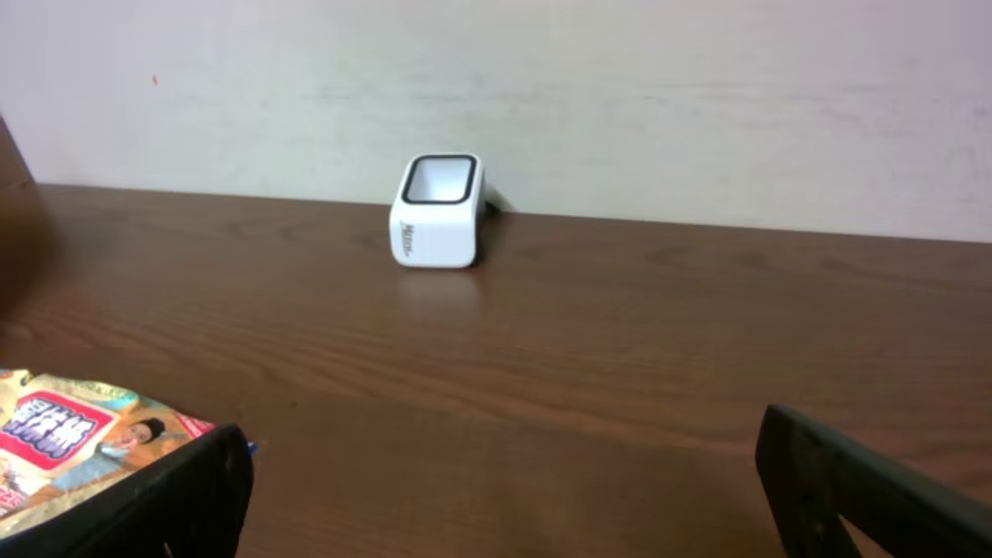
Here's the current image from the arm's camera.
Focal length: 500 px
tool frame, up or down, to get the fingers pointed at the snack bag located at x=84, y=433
Down
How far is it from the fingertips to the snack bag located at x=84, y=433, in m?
Approximately 0.317 meters
